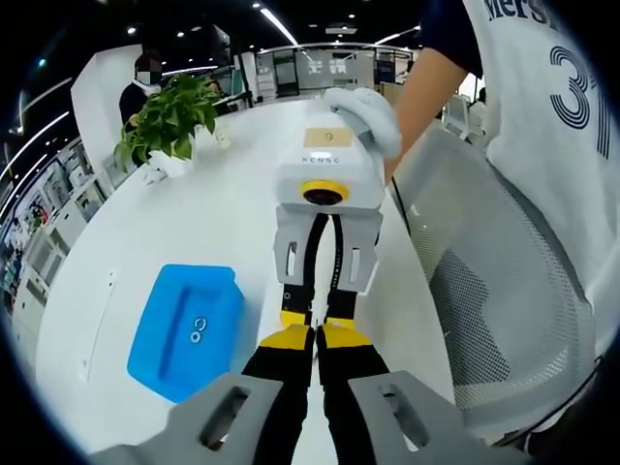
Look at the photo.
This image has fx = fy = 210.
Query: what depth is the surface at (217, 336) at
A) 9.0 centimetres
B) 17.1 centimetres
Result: B
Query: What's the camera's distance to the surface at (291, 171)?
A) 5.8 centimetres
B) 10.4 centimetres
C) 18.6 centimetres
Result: B
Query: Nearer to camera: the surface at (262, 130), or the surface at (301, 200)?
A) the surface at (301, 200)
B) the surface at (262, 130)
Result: A
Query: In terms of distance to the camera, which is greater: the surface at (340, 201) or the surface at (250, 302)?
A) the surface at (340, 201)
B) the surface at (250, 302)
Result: B
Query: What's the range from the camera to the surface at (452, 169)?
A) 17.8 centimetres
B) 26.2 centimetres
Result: B
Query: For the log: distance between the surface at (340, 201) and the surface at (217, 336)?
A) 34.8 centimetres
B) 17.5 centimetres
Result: B
